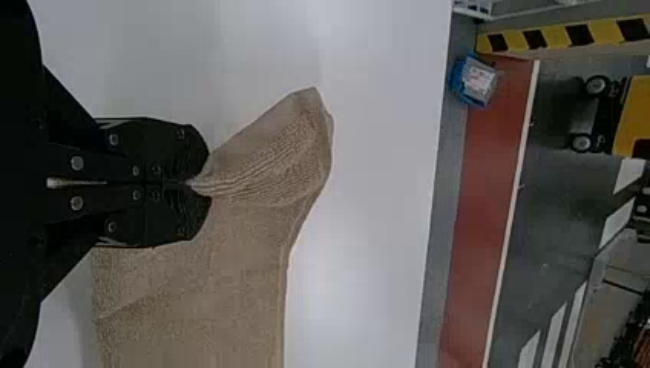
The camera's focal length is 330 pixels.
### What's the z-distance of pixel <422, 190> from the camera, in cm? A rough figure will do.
Roughly 48 cm

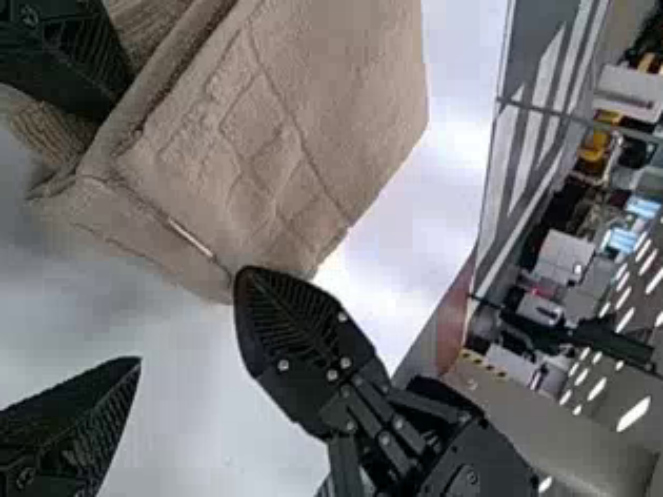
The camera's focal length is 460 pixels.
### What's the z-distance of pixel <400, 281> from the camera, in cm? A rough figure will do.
Roughly 58 cm

